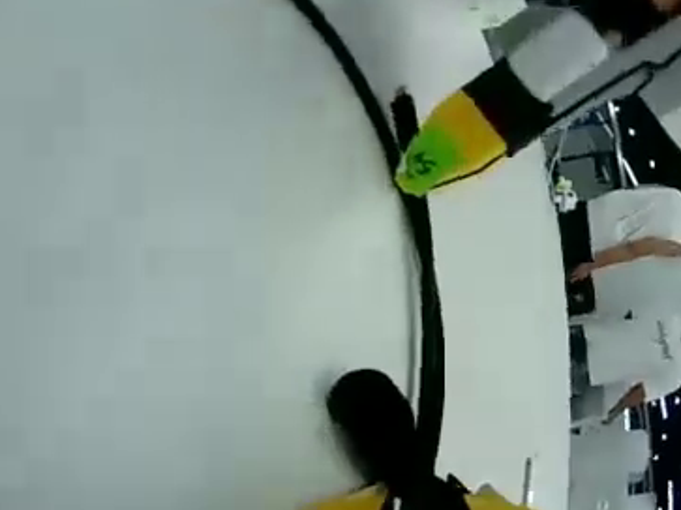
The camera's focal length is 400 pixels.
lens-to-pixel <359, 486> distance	4.3 in.
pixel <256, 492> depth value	3.3 in.
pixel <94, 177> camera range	3.3 in.
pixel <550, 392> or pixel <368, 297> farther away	Pixel <550, 392>.
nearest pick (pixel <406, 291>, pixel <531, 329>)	Pixel <406, 291>.
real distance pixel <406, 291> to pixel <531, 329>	11.1 in.
